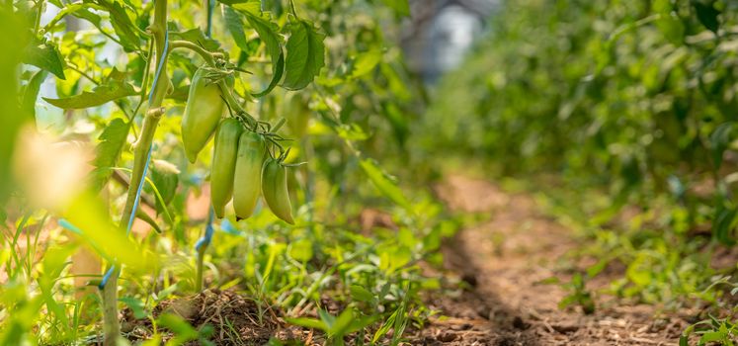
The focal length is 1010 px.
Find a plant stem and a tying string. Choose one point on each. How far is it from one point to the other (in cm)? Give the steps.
Plant stem: at (200, 269), depth ≈ 117.2 cm
Tying string: at (145, 164), depth ≈ 93.7 cm
Gap in the image plane ≈ 12.1 cm
Depth gap = 117.2 - 93.7 = 23.5 cm
Total distance = √(gap in the image plane² + depth gap²) = √(12.1² + 23.5²) = 26.4 cm
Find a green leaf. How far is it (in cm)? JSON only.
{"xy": [95, 96], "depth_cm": 97.0}
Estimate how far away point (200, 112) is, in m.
0.926
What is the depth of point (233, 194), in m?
0.927
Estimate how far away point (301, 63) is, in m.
0.979
